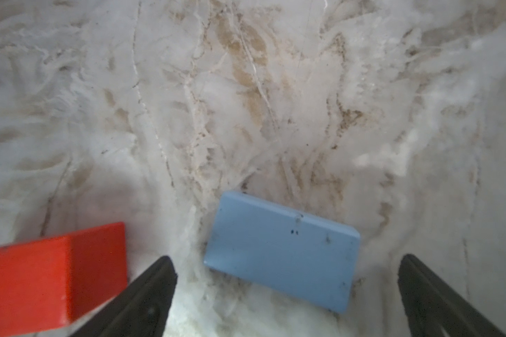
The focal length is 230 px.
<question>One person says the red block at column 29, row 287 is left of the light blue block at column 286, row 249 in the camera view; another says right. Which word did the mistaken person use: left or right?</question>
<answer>Right.</answer>
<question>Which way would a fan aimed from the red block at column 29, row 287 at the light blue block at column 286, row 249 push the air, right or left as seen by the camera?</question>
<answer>Right.</answer>
